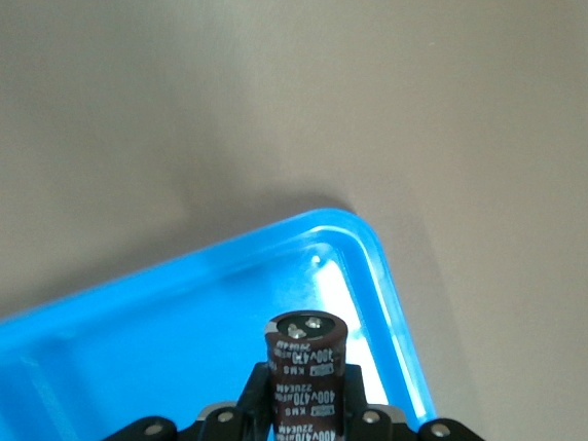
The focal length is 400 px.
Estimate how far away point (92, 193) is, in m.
0.246
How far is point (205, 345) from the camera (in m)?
0.269
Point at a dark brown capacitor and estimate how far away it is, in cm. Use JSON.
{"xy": [306, 390], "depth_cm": 13.3}
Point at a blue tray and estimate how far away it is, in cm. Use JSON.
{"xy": [382, 282], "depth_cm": 25.2}
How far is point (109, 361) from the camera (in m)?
0.260
